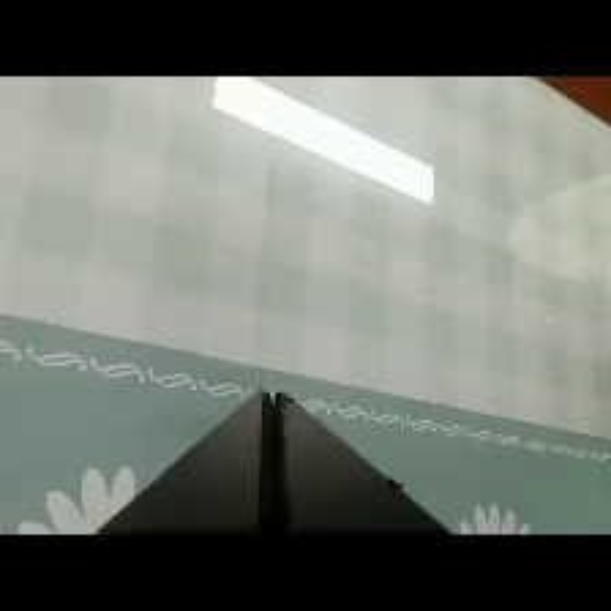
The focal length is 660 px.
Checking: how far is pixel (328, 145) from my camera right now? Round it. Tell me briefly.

It's roughly 50 centimetres from the lens.

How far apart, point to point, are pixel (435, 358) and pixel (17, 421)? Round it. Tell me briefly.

Roughly 32 centimetres.

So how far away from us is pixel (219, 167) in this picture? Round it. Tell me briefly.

That's 44 centimetres.

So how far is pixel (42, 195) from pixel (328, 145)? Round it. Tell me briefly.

I'd say 22 centimetres.

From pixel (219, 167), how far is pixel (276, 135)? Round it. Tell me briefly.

Best guess: 6 centimetres.

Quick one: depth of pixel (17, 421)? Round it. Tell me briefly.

The camera is 33 centimetres from pixel (17, 421).

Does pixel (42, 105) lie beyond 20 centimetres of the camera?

yes

